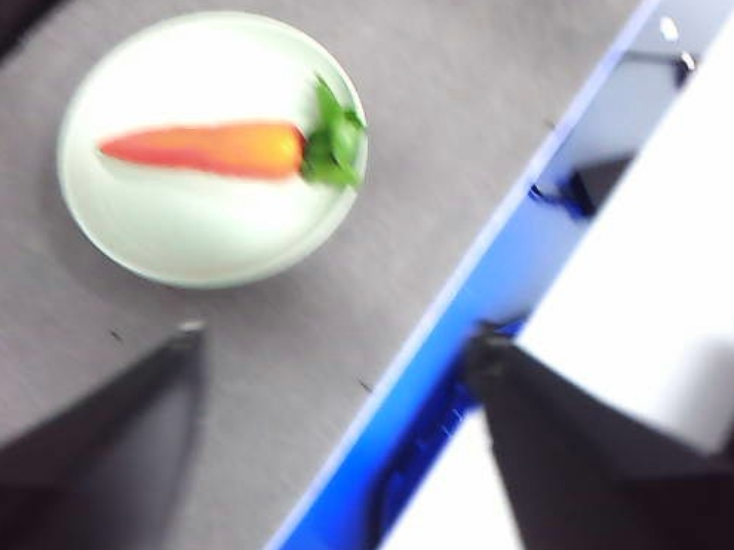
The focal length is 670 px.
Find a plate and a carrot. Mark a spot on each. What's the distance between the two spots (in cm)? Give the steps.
Plate: pixel (184, 229), depth ≈ 44.8 cm
Carrot: pixel (243, 148), depth ≈ 43.8 cm
Difference in the image plane ≈ 6.7 cm
Depth difference = 44.8 - 43.8 = 1.0 cm
Straight-line distance = √(difference in the image plane² + depth difference²) = √(6.7² + 1.0²) = 6.8 cm
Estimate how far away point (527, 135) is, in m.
0.464
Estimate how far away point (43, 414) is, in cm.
40.8
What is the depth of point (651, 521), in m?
0.070
